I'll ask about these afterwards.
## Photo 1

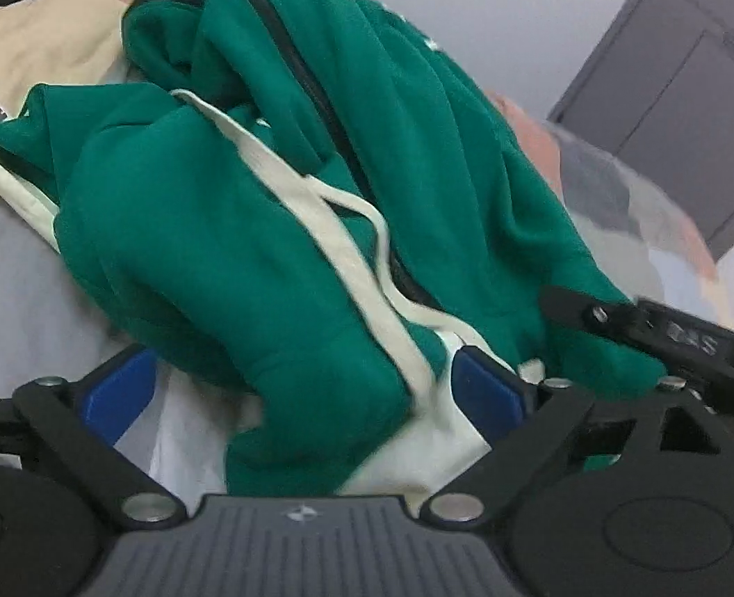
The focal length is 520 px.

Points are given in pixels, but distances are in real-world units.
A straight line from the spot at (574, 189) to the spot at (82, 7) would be 579mm long.
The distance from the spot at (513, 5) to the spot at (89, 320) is 1681mm.
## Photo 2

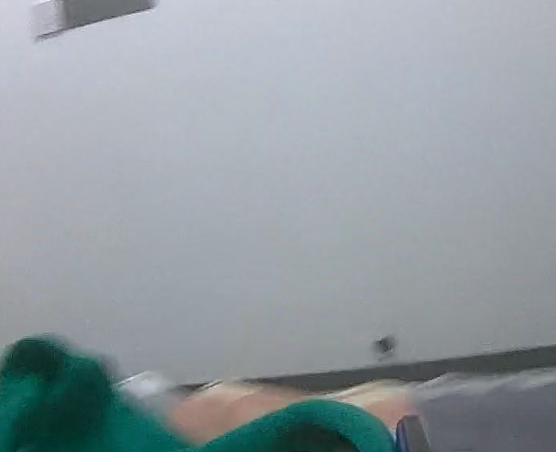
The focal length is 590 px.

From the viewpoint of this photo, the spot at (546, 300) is 1542mm away.
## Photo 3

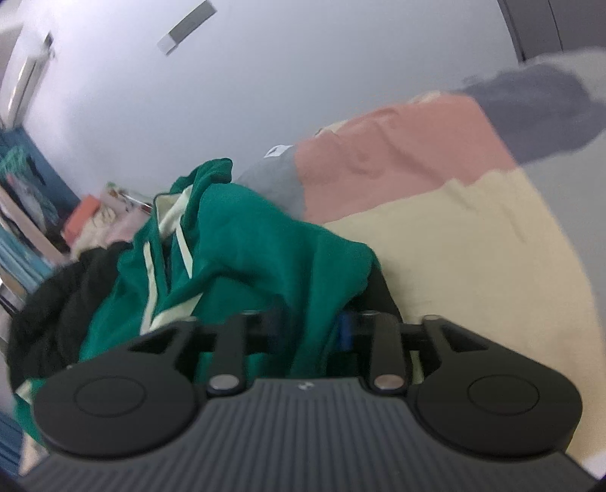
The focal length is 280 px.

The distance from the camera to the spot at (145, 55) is 1066mm.
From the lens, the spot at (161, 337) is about 75mm away.
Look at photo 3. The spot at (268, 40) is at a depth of 1054mm.
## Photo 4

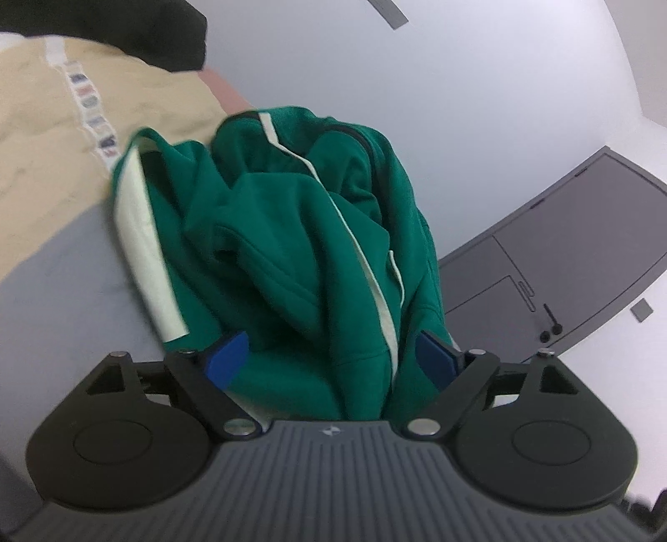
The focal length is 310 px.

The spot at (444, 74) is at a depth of 1234mm.
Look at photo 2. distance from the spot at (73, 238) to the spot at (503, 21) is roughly 1273mm
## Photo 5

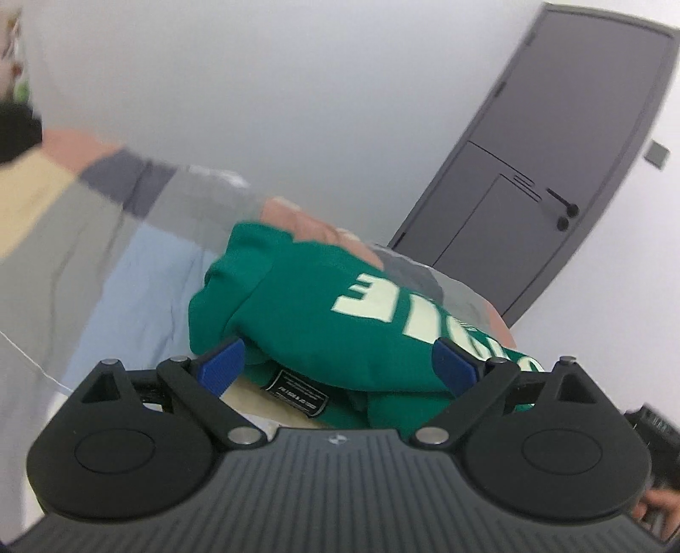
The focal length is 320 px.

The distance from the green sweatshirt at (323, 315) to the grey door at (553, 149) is 1351mm.
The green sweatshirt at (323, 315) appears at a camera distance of 281mm.
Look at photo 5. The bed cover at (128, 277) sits 318mm from the camera.
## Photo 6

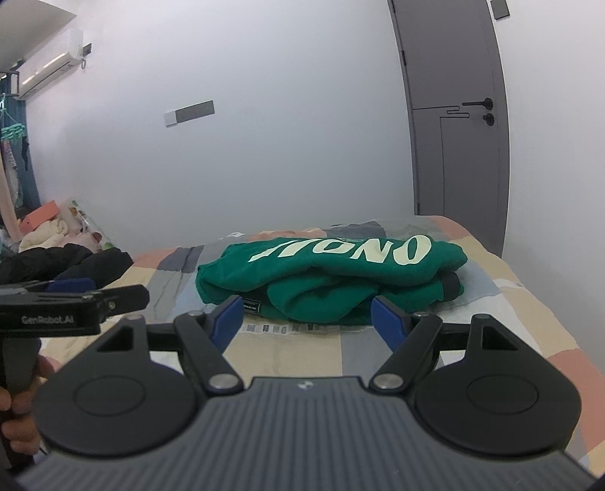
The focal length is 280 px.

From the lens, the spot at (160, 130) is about 1443mm away.
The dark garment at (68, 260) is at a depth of 725mm.
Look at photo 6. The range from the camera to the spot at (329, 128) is 1565mm.
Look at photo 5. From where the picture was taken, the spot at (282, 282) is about 289mm away.
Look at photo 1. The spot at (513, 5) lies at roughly 1475mm from the camera.
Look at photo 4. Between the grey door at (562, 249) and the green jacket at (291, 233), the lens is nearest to the green jacket.
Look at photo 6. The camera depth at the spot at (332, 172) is 1653mm.
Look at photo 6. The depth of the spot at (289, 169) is 1620mm.
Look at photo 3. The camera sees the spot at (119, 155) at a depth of 1453mm.
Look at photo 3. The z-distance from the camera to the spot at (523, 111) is 191mm.
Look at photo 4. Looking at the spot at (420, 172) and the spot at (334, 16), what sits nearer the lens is the spot at (334, 16).
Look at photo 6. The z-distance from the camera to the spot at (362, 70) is 1460mm.
